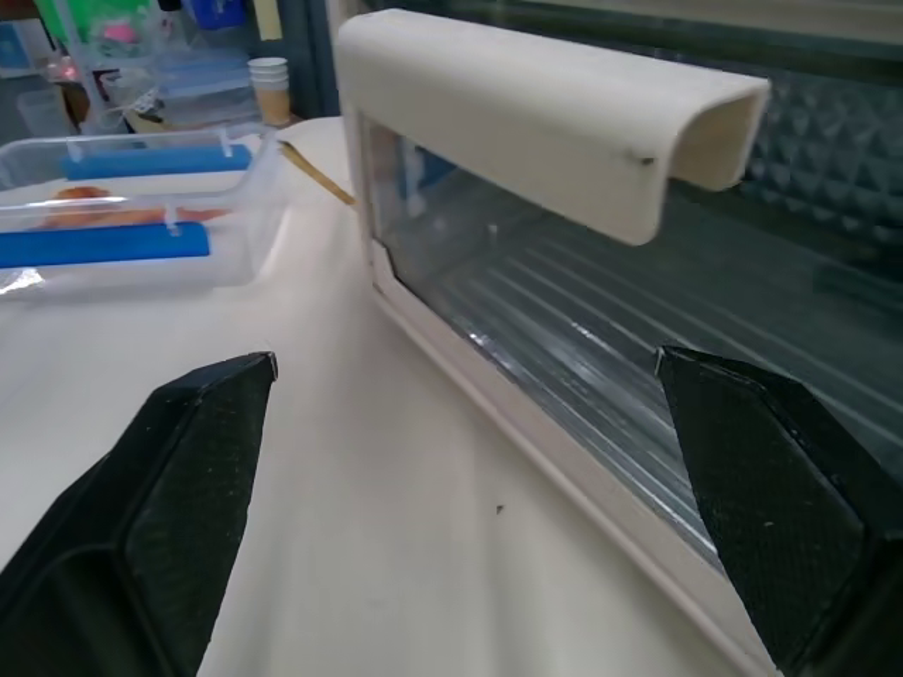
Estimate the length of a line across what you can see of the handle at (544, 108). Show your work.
True size ≈ 3.8 cm
Endpoints: (527, 199), (558, 39)
Apparent size = sqrt((558 - 527)^2 + (199 - 39)^2) = 163 px
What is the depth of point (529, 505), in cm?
22.7
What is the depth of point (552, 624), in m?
0.19
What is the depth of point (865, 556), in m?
0.06
